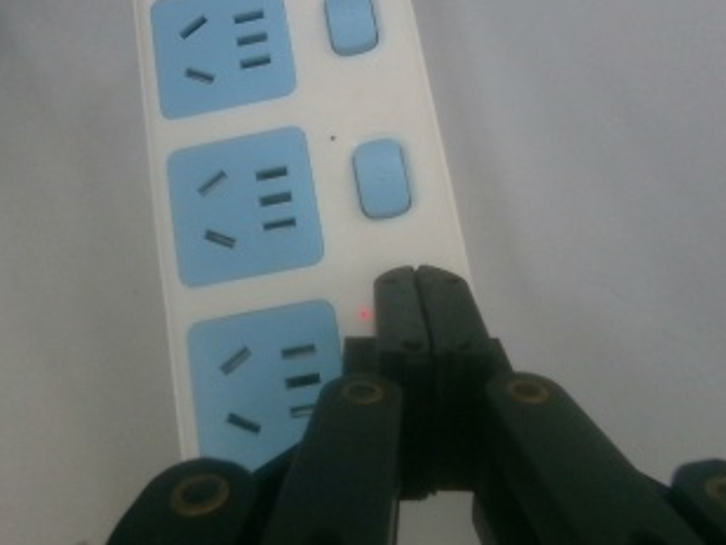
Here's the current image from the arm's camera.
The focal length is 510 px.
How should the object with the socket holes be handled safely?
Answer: Keep metal tips out of the holes
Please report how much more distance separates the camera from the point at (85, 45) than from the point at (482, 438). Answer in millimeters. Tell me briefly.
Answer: Approximately 89 mm.
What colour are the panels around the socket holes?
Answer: Light blue
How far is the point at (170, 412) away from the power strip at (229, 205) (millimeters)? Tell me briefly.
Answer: About 64 mm apart.
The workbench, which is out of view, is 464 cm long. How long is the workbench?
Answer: 464 cm
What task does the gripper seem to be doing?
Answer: It seems to be reaching to press a switch on a power strip.
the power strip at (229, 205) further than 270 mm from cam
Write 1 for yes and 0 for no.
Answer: 0
